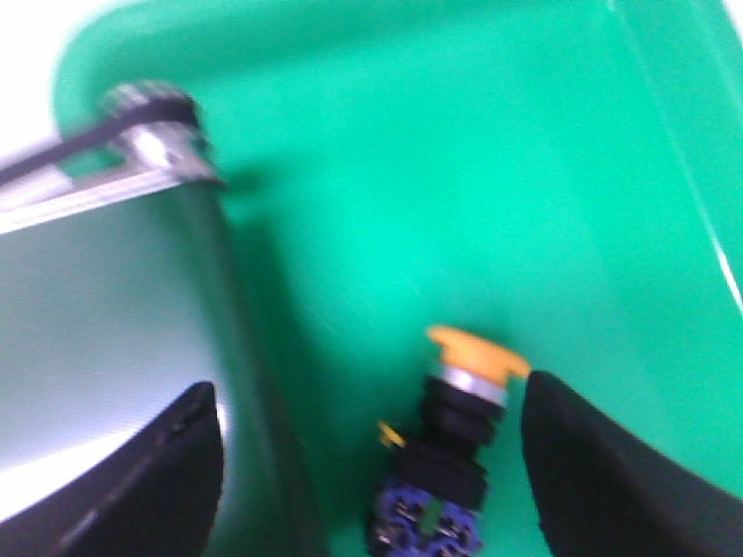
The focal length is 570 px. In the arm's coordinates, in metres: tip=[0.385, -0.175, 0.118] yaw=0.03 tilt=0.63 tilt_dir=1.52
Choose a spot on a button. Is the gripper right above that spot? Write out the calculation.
Button: pixel (455, 441)
Going straight down, the gripper lands at: (366, 421)
Offset right in the picture ~ 0.029 m
Offset up in the picture ~ -0.007 m
Picture right, in the arm's axes = (cos(yaw), sin(yaw)) = (cos(0.03), sin(0.03)) = (1.000, 0.030)
Picture up, in the arm's axes = (-sin(yaw), cos(yaw)) = (-0.030, 1.000)
Move = offset right * picture right + offset up * picture up = 0.029 * (1.000, 0.030) + (-0.007) * (-0.030, 1.000) = (0.029, -0.006) m
Goal = tip + move = (0.385, -0.175) + (0.029, -0.006) = (0.414, -0.181) m
Length of the move = sqrt(0.029**2 + (-0.006)**2) = 0.030 m
Lined up (within 0.02 m)? 0.030 >= 0.02, so no
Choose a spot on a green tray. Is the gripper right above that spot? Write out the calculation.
Green tray: pixel (464, 174)
Going straight down, the gripper lands at: (366, 421)
Offset right in the picture ~ 0.043 m
Offset up in the picture ~ 0.101 m
Picture right, in the arm's axes = (cos(yaw), sin(yaw)) = (cos(0.03), sin(0.03)) = (1.000, 0.030)
Picture up, in the arm's axes = (-sin(yaw), cos(yaw)) = (-0.030, 1.000)
Move = offset right * picture right + offset up * picture up = 0.043 * (1.000, 0.030) + 0.101 * (-0.030, 1.000) = (0.040, 0.102) m
Goal = tip + move = (0.385, -0.175) + (0.040, 0.102) = (0.425, -0.073) m
Length of the move = sqrt(0.040**2 + 0.102**2) = 0.110 m
Lined up (within 0.02 m)? 0.110 >= 0.02, so no
